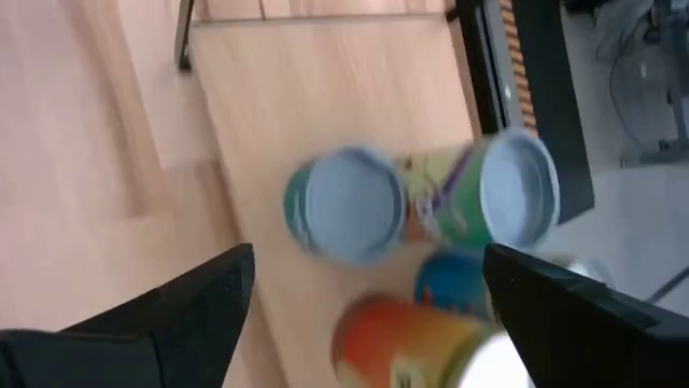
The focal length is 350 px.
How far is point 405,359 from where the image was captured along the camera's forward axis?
163mm

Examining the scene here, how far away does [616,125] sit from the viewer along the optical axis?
2089 millimetres

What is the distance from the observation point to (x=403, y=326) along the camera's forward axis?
185mm

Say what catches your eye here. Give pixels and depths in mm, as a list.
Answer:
- pale-blue can tops (345, 205): 198 mm

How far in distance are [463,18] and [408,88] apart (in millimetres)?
147

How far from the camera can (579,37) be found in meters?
1.930

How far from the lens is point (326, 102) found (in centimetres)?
22.5

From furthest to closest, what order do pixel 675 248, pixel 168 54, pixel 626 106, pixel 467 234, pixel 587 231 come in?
pixel 675 248
pixel 626 106
pixel 587 231
pixel 168 54
pixel 467 234

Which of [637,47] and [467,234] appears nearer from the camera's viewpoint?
[467,234]

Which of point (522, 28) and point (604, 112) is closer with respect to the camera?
point (522, 28)

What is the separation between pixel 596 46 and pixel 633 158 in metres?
0.738

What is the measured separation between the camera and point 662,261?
2309 mm

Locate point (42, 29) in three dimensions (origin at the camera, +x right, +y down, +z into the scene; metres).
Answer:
(-0.169, -0.093, 0.194)

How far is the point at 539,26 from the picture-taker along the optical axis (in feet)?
5.810

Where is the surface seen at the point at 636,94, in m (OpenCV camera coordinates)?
(1.882, -0.649, 2.210)

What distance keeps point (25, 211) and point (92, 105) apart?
0.069 meters

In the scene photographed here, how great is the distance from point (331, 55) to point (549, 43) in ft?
6.694

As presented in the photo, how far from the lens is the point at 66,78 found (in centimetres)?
19.8
